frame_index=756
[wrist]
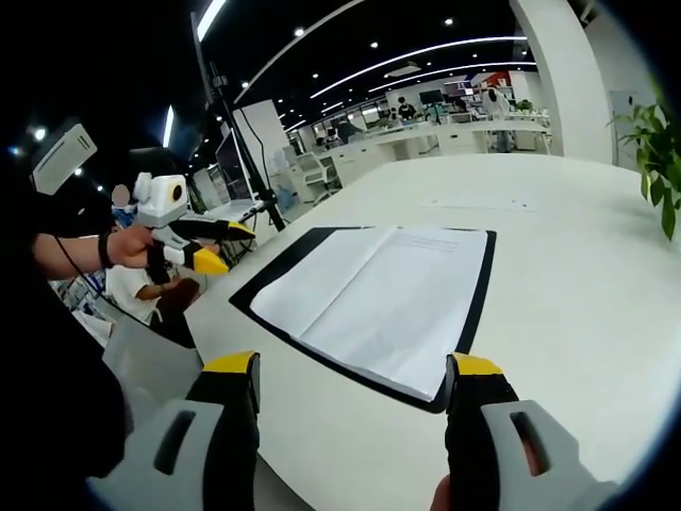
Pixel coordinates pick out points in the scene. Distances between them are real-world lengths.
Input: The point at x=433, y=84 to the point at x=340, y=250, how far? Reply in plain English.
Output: About 6740 millimetres, straight-line.
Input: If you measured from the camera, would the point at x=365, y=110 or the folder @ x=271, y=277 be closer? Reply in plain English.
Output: The folder @ x=271, y=277 is closest.
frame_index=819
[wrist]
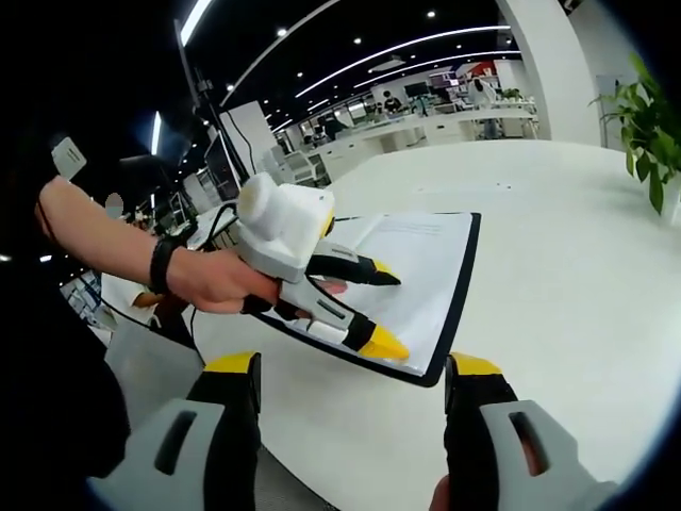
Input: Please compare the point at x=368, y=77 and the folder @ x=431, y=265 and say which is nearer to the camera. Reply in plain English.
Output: The folder @ x=431, y=265.
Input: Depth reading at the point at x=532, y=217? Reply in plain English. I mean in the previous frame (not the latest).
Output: That's 332 millimetres.
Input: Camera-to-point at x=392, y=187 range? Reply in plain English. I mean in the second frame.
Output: It's 628 millimetres away.
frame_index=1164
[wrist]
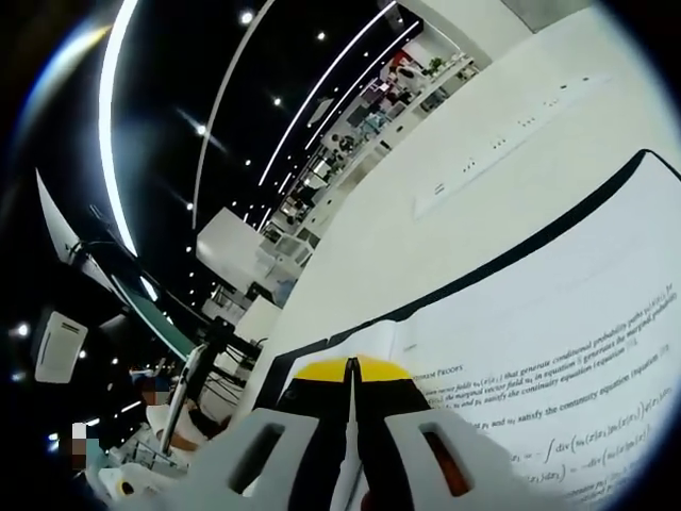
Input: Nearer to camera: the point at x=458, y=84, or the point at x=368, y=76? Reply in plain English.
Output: The nearer one is the point at x=458, y=84.
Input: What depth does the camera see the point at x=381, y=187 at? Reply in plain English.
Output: Close to 495 millimetres.
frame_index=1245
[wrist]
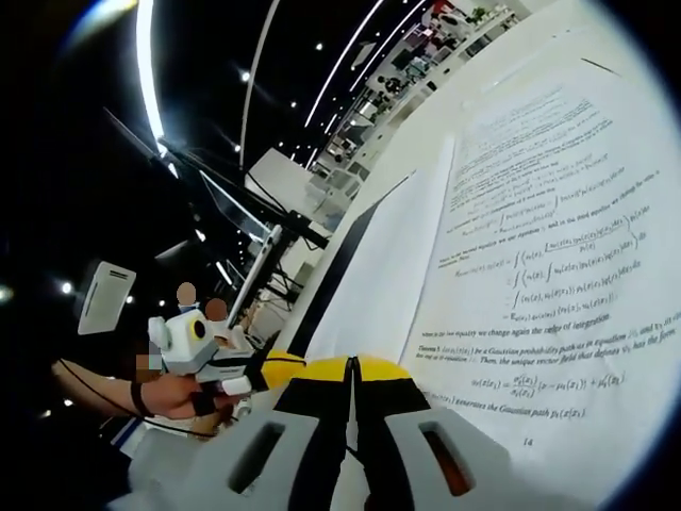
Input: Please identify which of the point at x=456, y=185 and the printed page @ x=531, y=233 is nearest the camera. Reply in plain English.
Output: The printed page @ x=531, y=233 is closer to the camera.
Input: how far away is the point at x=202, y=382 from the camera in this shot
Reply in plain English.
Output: Its depth is about 198 millimetres.
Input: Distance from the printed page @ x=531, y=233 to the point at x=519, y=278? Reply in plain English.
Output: Somewhere around 23 millimetres.
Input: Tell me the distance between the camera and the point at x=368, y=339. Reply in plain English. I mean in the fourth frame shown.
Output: It's about 151 millimetres away.
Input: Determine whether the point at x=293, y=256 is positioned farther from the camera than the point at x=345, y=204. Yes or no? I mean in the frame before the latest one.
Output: Yes.
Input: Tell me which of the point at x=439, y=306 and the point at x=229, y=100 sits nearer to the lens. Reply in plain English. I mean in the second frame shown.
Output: The point at x=439, y=306, I think.
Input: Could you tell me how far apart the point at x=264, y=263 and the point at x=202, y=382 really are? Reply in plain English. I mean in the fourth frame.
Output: That's roughly 322 millimetres.
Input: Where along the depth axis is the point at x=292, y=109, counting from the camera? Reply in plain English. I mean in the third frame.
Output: Roughly 3871 millimetres.
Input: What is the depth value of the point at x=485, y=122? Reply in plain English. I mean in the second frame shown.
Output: Looks like 3122 millimetres.
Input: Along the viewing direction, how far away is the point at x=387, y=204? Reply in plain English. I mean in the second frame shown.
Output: 535 millimetres or so.
